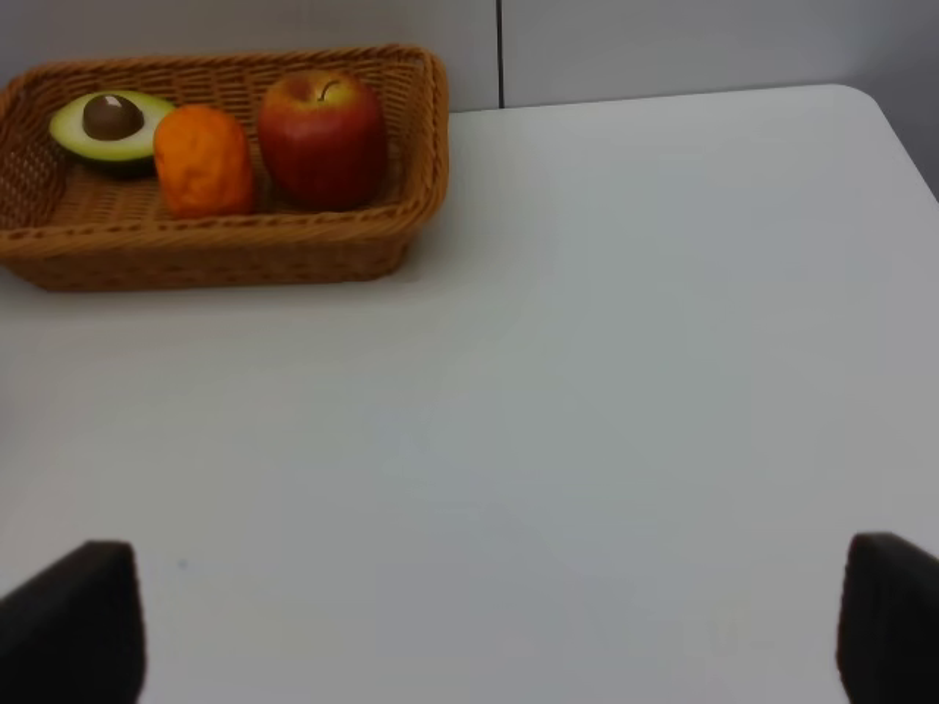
To reach the light woven basket at [79, 231], the hand has to go left.
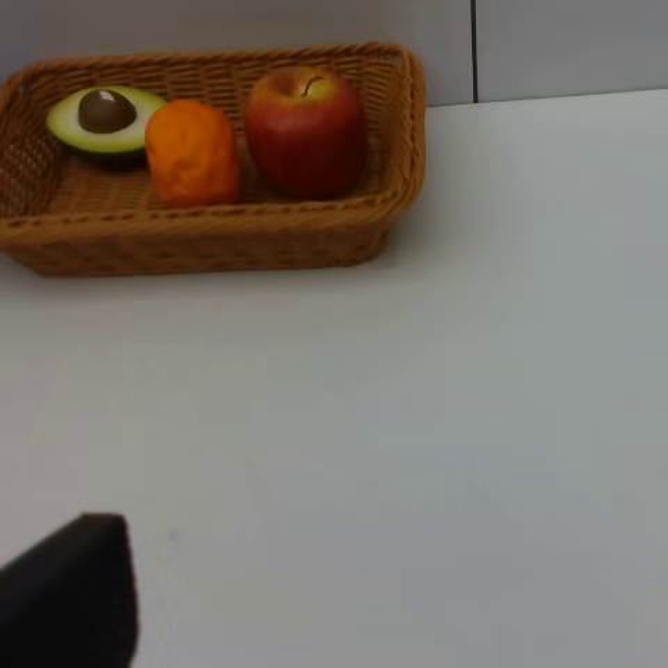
To reach the light orange-brown basket at [75, 219], the hand has to go left.
